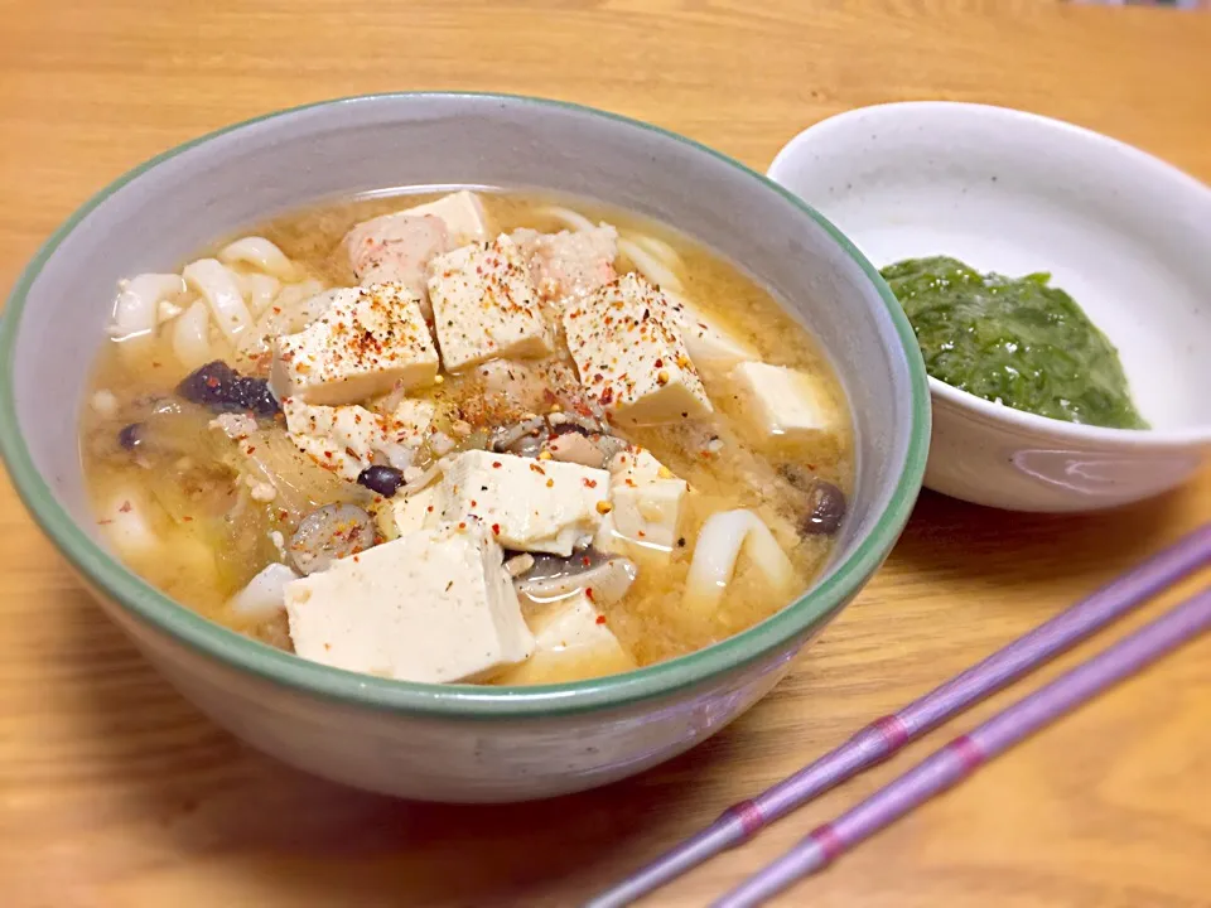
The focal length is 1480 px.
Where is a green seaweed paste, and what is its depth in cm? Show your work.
Pixel: (1013, 342)
Opposite edges: (882, 271), (1147, 425)
Size in pixels = sqrt((1147 - 882)^2 + (425 - 271)^2) = 306 px
True size: about 6.7 cm
Depth = focal length * true size / size in pixels = 1480 * 6.7 / 306 = 32.4 cm
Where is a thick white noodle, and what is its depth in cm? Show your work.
Pixel: (725, 556)
Opposite edges: (683, 594), (772, 535)
Size in pixels = sqrt((772 - 683)^2 + (594 - 535)^2) = 107 px
True size: about 1.9 cm
Depth = focal length * true size / size in pixels = 1480 * 1.9 / 107 = 26.3 cm
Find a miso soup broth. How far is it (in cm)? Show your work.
Pixel: (466, 436)
Opposite edges: (81, 418), (850, 462)
Size in pixels = sqrt((850 - 81)^2 + (462 - 418)^2) = 770 px
True size: about 13.8 cm
Depth = focal length * true size / size in pixels = 1480 * 13.8 / 770 = 26.5 cm
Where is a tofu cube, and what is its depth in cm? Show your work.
Pixel: (413, 609)
Opposite edges: (289, 614), (519, 607)
Size in pixels = sqrt((519 - 289)^2 + (614 - 607)^2) = 230 px
True size: about 3.5 cm
Depth = focal length * true size / size in pixels = 1480 * 3.5 / 230 = 22.5 cm
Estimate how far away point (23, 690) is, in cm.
25.1
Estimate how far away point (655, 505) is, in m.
0.259
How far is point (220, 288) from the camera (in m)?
0.283
